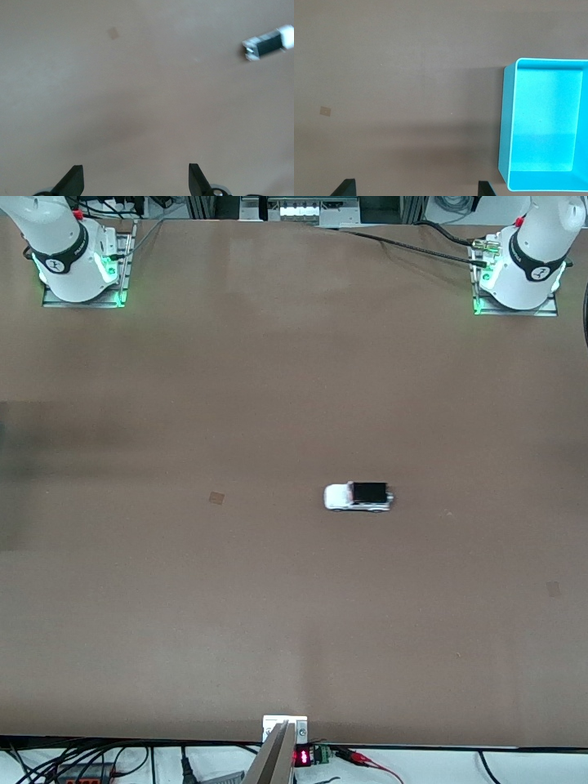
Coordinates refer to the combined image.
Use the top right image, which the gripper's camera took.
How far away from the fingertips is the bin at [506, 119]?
423 millimetres
